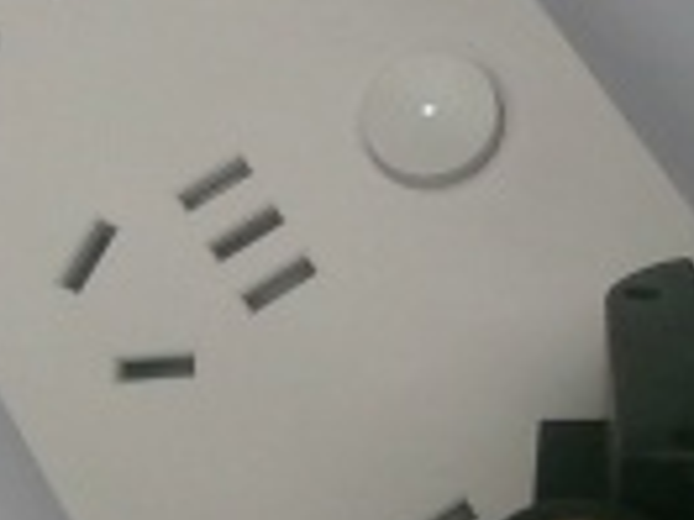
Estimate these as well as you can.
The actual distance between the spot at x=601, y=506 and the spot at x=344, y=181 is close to 0.056 m.
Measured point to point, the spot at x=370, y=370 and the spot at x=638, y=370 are 0.039 m apart.
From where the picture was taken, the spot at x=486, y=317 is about 0.113 m away.
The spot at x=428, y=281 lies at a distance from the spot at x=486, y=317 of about 0.007 m.
